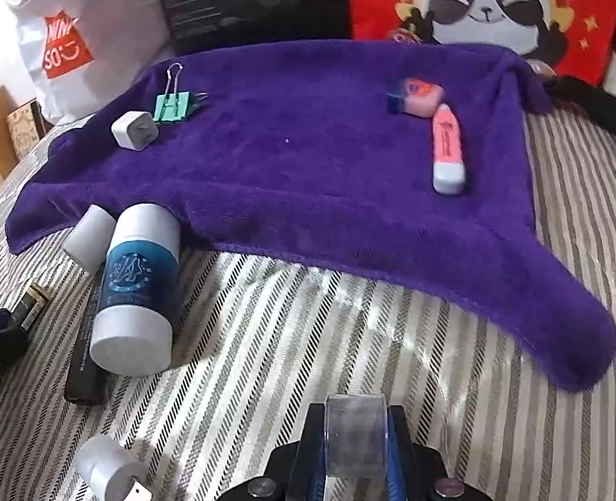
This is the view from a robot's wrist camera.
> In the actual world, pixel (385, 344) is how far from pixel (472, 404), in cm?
About 4.1 centimetres.
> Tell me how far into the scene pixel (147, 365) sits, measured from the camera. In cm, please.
About 14.2 centimetres.
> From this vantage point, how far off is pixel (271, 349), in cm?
About 14.5 centimetres.
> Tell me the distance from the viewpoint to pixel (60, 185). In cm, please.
About 21.0 centimetres.
